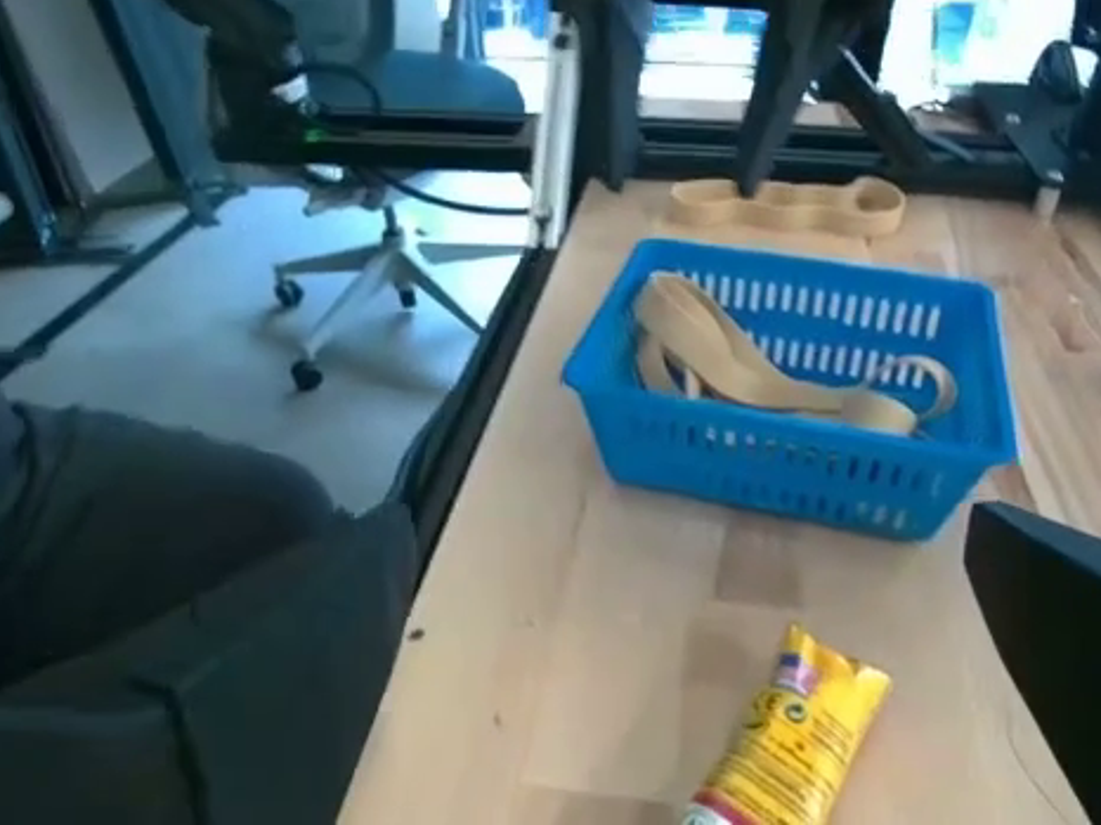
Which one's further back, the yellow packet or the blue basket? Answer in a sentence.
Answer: The more distant is the blue basket.
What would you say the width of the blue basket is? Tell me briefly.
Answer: Just about 152 mm.
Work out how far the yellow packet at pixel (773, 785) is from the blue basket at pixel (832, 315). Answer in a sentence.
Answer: They're about 208 mm apart.
